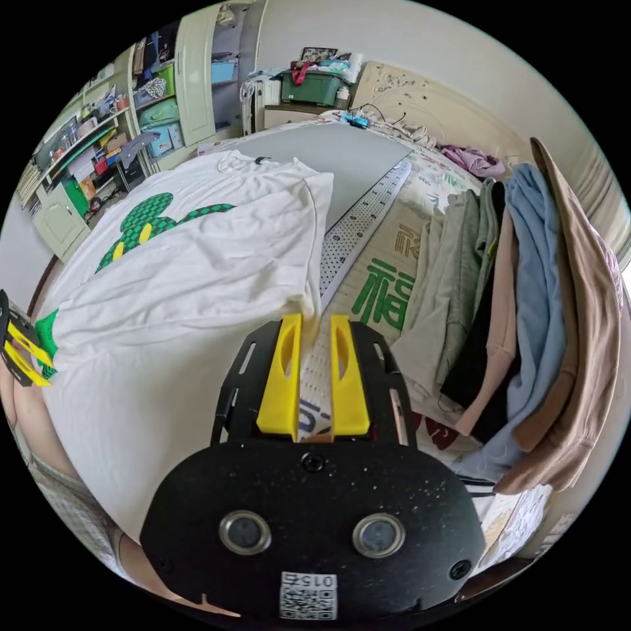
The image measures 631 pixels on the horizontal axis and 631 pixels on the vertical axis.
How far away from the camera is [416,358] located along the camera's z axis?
0.156 m

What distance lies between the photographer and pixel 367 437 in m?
0.056

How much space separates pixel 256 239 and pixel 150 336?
0.555 feet

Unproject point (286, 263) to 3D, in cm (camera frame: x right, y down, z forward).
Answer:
(-3.0, -6.0, 20.3)

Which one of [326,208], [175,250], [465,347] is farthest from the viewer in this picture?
[326,208]

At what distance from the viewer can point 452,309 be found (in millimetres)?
164

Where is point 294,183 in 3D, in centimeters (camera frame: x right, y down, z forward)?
(-3.4, -24.0, 28.1)

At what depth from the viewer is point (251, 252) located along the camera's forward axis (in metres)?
0.208

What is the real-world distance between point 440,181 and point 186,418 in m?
0.950

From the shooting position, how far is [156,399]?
0.129m

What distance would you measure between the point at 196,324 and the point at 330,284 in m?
0.152

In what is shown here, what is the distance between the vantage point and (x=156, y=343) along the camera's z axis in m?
0.150

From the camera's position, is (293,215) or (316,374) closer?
(316,374)

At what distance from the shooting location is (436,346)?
15.4 centimetres

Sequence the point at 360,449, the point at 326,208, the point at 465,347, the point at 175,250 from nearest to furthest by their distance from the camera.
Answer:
the point at 360,449 → the point at 465,347 → the point at 175,250 → the point at 326,208

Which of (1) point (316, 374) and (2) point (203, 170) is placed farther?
(2) point (203, 170)

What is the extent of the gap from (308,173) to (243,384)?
1.278 feet

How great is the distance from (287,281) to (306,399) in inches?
4.72

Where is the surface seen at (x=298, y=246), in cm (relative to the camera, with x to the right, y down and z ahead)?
(-1.9, -8.7, 21.8)

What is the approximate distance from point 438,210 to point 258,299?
0.403m

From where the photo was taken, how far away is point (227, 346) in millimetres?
162

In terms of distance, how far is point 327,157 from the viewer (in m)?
0.372

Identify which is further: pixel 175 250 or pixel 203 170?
pixel 203 170
